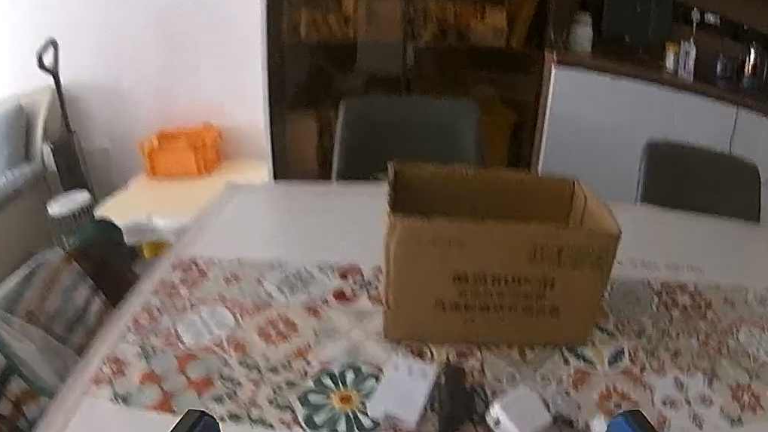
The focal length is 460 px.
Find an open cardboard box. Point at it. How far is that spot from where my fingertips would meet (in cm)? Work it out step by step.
Where the fingertips would meet: at (412, 402), depth ≈ 13.1 cm
Open cardboard box: at (494, 260), depth ≈ 43.4 cm
Forward = object depth - fingertip depth = 43.4 - 13.1 = 30.3 cm
Right of the fingertips ≈ 7.6 cm
Down from the fingertips ≈ -5.5 cm
Straight-line distance = sqrt(forward^2 + right^2 + down^2) = sqrt(30.3^2 + 7.6^2 + (-5.5)^2) = 31.7 cm
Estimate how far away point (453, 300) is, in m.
0.462
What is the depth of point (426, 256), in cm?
43.5
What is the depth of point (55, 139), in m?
1.456
